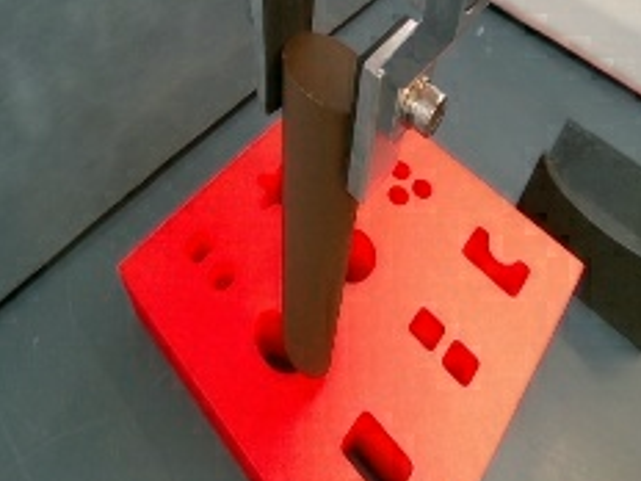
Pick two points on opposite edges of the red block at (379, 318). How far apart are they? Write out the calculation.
True size ≈ 23.0 cm
Endpoints: (235, 453), (505, 203)
Size in pixels = sqrt((505 - 235)^2 + (453 - 203)^2) = 368 px
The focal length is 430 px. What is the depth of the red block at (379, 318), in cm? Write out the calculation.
Distance from the camera = focal length * true size / size in pixels = 430 * 23.0 / 368 = 26.9 cm
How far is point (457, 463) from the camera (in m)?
0.23
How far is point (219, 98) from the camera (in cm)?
42.4
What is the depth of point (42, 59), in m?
0.34
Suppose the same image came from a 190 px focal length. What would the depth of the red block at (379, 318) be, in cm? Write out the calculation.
Distance from the camera = focal length * true size / size in pixels = 190 * 23.0 / 368 = 11.9 cm
